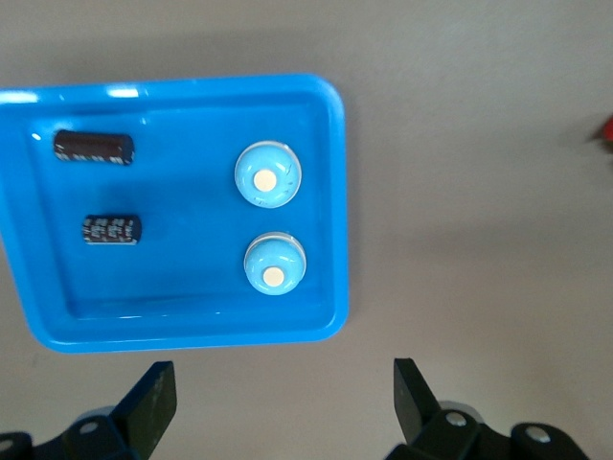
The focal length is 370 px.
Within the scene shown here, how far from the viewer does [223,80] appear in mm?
314

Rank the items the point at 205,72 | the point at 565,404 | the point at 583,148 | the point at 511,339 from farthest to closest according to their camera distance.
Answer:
1. the point at 565,404
2. the point at 511,339
3. the point at 583,148
4. the point at 205,72

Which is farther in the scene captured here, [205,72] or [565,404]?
[565,404]

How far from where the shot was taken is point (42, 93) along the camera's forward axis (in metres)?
0.316

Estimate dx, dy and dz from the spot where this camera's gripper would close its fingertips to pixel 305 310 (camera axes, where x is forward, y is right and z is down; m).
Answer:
(0.246, 0.007, 0.028)

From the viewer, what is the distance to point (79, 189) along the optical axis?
370 millimetres

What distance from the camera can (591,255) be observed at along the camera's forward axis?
0.403 m

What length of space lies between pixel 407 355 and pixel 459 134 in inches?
10.00

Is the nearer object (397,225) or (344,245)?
(344,245)

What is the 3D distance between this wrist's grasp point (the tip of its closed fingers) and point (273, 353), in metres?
0.282

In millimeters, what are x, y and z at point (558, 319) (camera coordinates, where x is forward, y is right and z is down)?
(426, 290, 102)

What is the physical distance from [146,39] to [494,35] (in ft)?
1.046

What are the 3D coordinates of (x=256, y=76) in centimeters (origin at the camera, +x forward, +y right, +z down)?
(34.4, -4.9, -14.5)

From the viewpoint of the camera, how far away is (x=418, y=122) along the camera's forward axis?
0.359 meters

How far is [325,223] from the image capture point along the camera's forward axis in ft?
1.227

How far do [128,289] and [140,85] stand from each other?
0.216 metres

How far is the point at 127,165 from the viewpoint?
364mm

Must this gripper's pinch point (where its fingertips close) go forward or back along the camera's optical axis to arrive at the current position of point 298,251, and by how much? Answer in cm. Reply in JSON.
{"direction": "forward", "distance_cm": 20.6}

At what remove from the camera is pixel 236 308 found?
1.355ft

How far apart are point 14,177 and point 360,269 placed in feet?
1.162

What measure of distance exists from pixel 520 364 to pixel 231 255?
1.205 ft

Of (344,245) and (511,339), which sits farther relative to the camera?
(511,339)

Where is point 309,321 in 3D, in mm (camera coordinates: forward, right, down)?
(401, 1, 97)

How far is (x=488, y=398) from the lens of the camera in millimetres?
457

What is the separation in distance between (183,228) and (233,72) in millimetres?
162

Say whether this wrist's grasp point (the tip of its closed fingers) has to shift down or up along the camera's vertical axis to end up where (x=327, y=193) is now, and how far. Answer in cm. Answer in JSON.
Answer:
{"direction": "up", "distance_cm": 9.6}

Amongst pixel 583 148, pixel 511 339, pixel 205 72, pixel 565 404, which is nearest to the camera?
pixel 205 72
